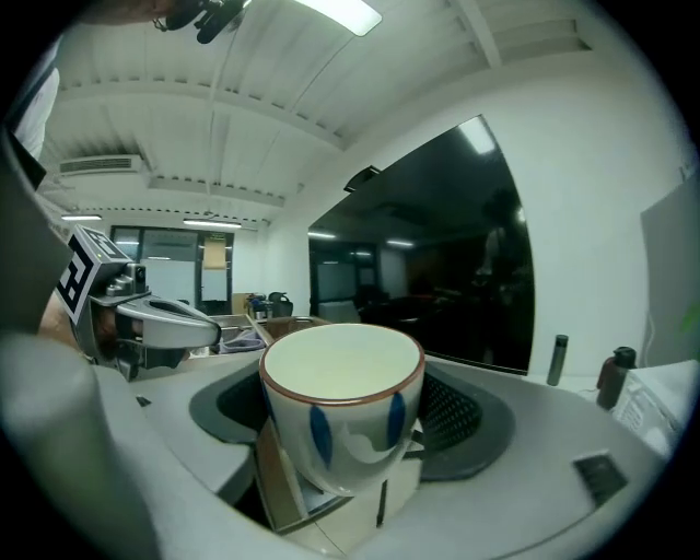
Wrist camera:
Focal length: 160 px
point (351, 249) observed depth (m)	0.80
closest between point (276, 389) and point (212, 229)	point (276, 389)
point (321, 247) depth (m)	1.07
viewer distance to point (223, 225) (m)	2.74
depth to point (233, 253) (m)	3.59
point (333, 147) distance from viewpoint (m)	1.50
